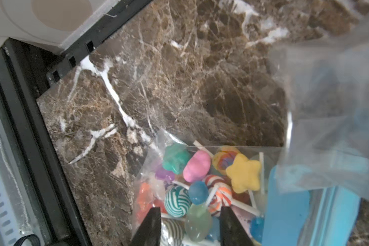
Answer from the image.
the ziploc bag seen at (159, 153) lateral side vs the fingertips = Left
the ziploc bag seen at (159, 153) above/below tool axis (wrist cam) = Up by 0.3 cm
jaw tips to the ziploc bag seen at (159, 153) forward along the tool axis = 5.1 cm
